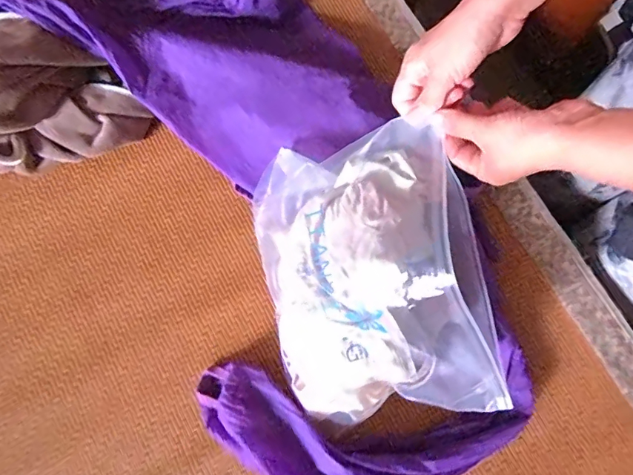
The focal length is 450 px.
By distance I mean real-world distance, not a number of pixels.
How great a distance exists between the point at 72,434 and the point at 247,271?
0.24 m

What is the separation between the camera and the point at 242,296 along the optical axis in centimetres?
50.6

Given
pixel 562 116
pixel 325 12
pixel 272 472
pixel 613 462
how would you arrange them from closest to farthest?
1. pixel 562 116
2. pixel 272 472
3. pixel 613 462
4. pixel 325 12

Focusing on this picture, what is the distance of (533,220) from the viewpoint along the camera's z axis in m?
0.52

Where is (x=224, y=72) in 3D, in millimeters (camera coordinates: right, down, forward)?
(-101, -180, 491)

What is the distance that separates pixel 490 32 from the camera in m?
0.34

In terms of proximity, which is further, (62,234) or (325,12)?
(325,12)

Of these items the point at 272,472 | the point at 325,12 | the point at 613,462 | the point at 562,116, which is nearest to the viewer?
the point at 562,116

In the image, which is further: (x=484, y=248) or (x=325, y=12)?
(x=325, y=12)

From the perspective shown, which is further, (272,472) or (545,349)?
(545,349)

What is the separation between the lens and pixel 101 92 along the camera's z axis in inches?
19.96

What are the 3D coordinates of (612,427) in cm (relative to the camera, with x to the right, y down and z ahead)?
(31.3, 20.1, 47.6)

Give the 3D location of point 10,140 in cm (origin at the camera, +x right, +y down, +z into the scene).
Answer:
(-32.8, -10.4, 48.3)

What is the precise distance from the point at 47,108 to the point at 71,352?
26.1 centimetres

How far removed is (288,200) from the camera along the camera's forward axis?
0.48 meters

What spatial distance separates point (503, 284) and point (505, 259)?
29 millimetres

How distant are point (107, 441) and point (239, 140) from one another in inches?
13.49

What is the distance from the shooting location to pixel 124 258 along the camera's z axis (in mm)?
511

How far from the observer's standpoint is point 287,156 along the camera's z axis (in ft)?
1.54

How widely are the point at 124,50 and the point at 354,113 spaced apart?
260 mm

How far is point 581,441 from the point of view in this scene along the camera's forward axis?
0.47m

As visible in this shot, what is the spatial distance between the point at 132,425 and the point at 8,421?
12.9cm

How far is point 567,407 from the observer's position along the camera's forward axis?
482 millimetres
